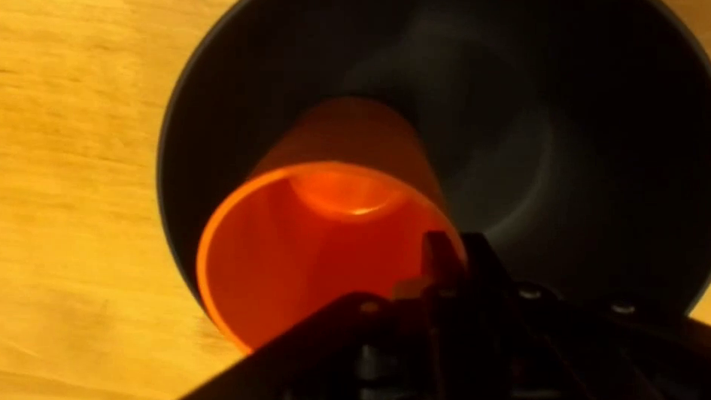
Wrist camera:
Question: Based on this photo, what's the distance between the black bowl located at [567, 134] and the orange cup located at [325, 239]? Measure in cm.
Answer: 10.1 cm

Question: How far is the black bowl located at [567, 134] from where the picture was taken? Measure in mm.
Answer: 206 mm

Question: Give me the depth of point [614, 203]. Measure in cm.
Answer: 19.4 cm

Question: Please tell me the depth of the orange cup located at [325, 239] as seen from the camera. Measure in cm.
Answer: 22.5 cm

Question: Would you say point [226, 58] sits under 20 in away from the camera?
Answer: Yes

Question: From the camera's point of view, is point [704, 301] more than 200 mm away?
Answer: Yes

